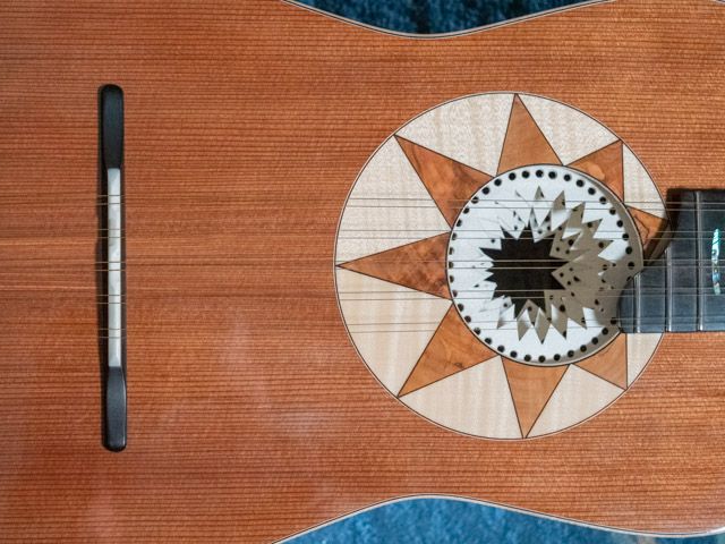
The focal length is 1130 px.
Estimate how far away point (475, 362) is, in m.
0.47
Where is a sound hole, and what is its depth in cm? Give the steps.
Position in the image: (543, 264)
Endpoints: (531, 364), (554, 167)
Size in the image = sqrt((554 - 531)^2 + (364 - 167)^2) = 198 px
Actual size ≈ 8.3 cm
Distance = focal length * actual size / size in the image = 1130 * 8.3 / 198 = 47.4 cm
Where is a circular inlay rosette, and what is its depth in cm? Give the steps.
Position in the image: (499, 263)
Endpoints: (488, 436), (505, 93)
Size in the image = sqrt((505 - 488)^2 + (436 - 93)^2) = 343 px
Actual size ≈ 14.4 cm
Distance = focal length * actual size / size in the image = 1130 * 14.4 / 343 = 47.4 cm
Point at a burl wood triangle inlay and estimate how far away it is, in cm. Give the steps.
Position in the image: (410, 265)
Endpoints: (340, 265), (445, 265)
Size in the image = 445 - 340 = 105 px
Actual size ≈ 4.4 cm
Distance = focal length * actual size / size in the image = 1130 * 4.4 / 105 = 47.4 cm
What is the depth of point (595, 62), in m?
0.48
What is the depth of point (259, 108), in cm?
46.4
